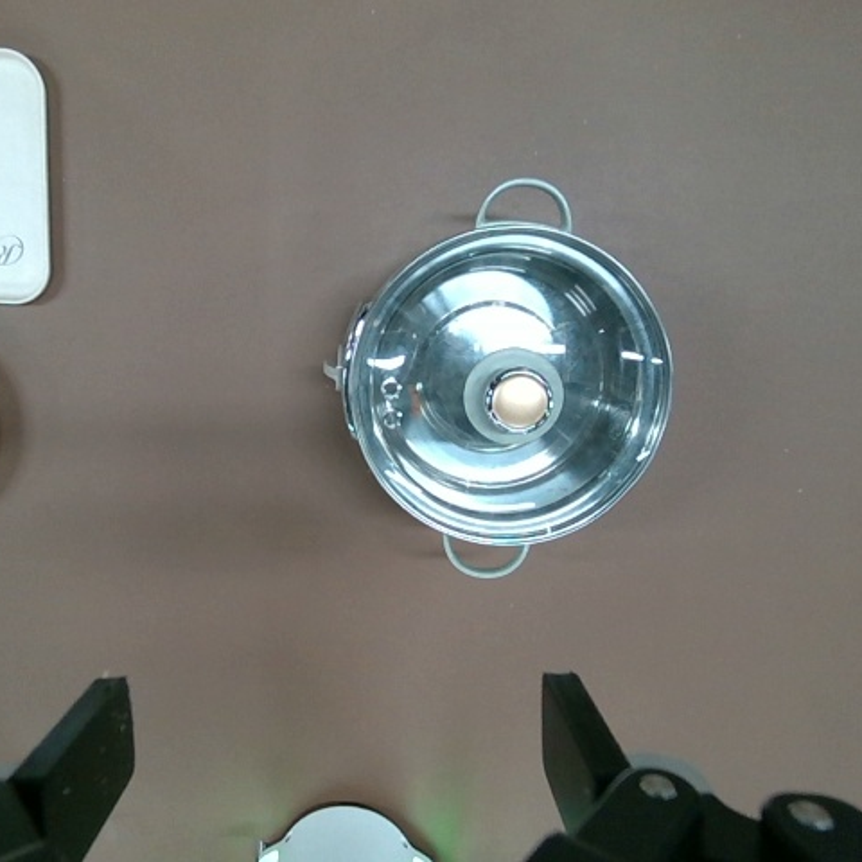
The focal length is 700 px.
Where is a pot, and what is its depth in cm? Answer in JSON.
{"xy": [509, 404], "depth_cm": 47.2}
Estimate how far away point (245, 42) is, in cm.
60.5
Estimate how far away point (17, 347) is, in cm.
65.6
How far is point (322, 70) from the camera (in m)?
0.607
